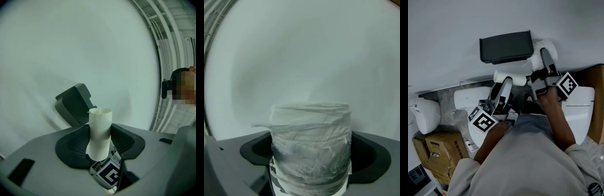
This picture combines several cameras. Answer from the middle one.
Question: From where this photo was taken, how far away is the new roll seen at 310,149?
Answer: Roughly 5.4 cm from the viewpoint.

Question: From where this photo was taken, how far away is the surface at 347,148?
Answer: Roughly 5.6 cm from the viewpoint.

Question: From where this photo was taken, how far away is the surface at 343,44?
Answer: Roughly 11.1 cm from the viewpoint.

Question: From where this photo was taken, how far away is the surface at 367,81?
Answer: Roughly 10.6 cm from the viewpoint.

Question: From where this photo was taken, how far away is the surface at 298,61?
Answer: Roughly 13.9 cm from the viewpoint.

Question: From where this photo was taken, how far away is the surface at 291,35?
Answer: Roughly 13.7 cm from the viewpoint.

